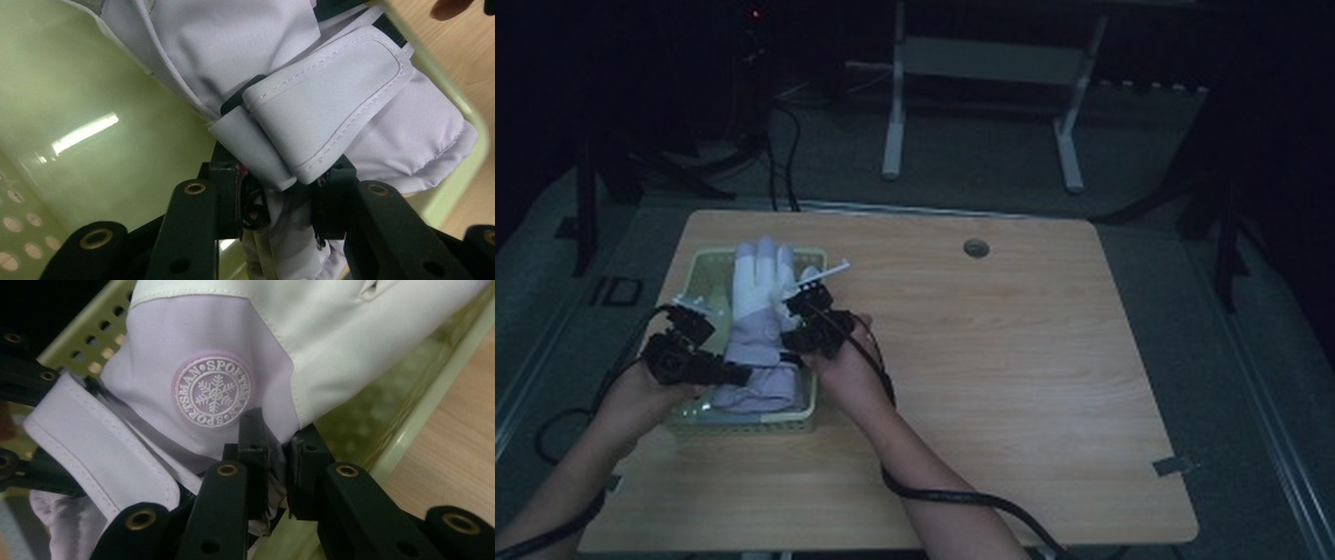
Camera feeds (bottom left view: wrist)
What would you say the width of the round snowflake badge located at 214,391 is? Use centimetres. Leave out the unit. 2.6
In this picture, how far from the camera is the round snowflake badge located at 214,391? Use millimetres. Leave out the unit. 88
